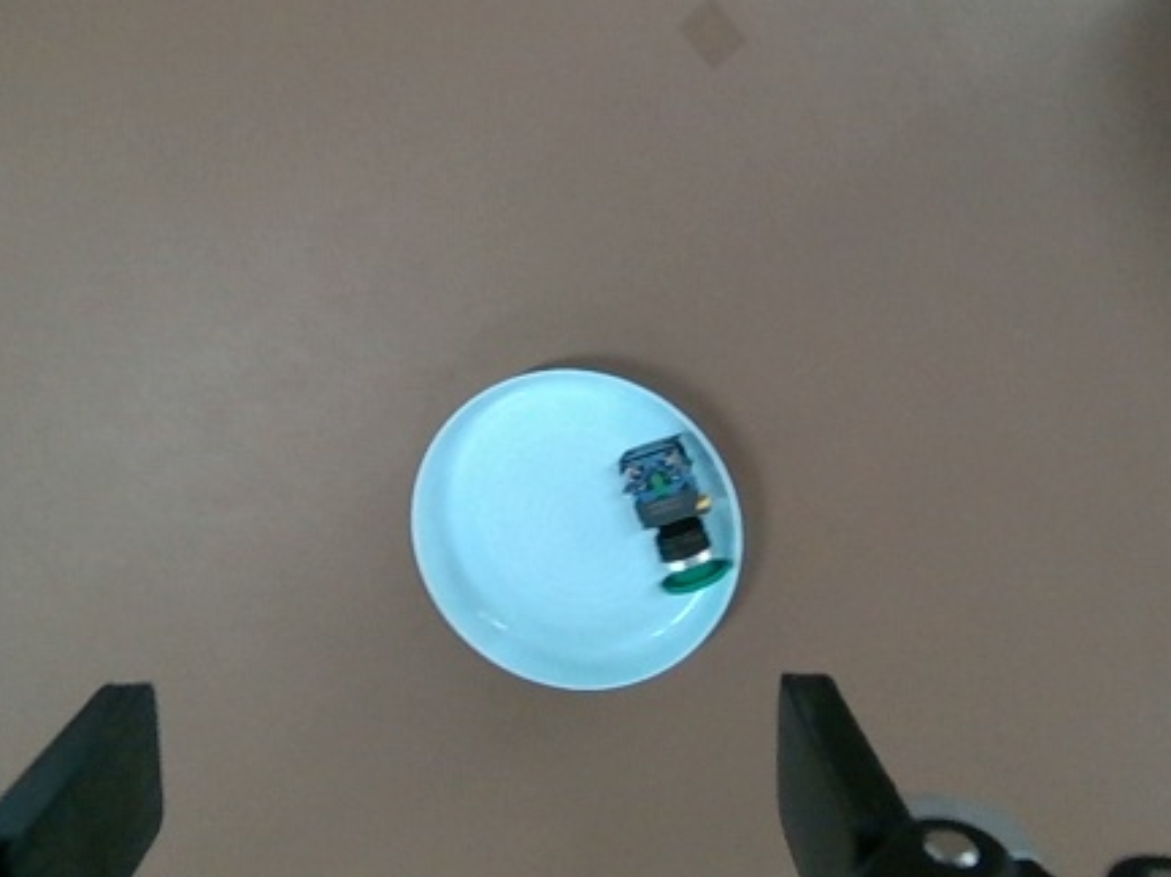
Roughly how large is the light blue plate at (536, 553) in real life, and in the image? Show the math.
Real span ≈ 18.3 cm
Edge pixels: (459, 411), (694, 646)
Span in pixels = √((694 - 459)² + (646 - 411)²) = 332 px
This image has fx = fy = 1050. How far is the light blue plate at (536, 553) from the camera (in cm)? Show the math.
Depth = focal length × real span / span in pixels = 1050 × 18.3 / 332 = 57.9 cm
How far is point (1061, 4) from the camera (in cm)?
50.3
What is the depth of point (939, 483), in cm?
54.7
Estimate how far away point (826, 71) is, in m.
0.529
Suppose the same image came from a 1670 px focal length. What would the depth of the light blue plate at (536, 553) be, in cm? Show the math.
Depth = focal length × real span / span in pixels = 1670 × 18.3 / 332 = 92.1 cm
